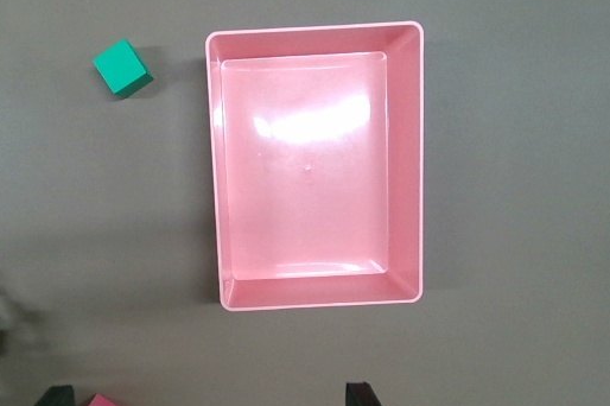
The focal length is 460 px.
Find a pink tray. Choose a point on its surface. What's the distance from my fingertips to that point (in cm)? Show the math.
Where the fingertips would meet: at (211, 391), depth: about 16.4 cm
Pink tray: at (401, 162), depth: about 57.8 cm
Forward = object depth - fingertip depth = 57.8 - 16.4 = 41.4 cm
Right of the fingertips: about 21.3 cm
Down from the fingertips: about -13.8 cm
Distance = sqrt(forward^2 + right^2 + down^2) = sqrt(41.4^2 + 21.3^2 + (-13.8)^2) = 48.6 cm
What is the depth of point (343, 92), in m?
0.605
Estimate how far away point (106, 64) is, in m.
0.556
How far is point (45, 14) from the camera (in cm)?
59.4
